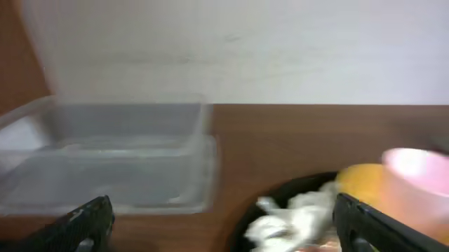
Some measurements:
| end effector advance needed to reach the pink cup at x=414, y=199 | 10.0cm |
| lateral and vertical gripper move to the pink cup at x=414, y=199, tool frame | Right 18.9cm; down 9.3cm |
